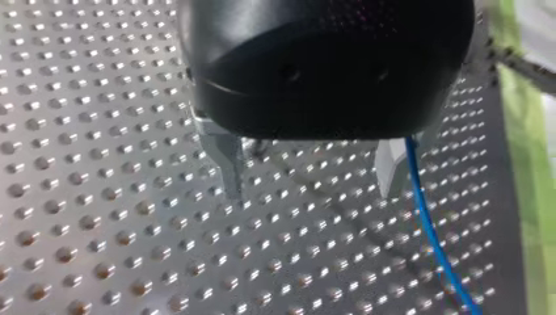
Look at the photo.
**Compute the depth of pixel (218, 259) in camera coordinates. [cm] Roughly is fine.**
It's about 22 centimetres away.

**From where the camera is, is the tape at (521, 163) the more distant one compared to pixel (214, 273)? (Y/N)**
Y

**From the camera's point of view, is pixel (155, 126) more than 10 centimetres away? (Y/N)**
Y

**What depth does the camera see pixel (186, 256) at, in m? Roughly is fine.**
Close to 0.22 metres.

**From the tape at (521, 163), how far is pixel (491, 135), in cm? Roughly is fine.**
Straight line: 4 centimetres.

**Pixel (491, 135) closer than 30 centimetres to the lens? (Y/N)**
N

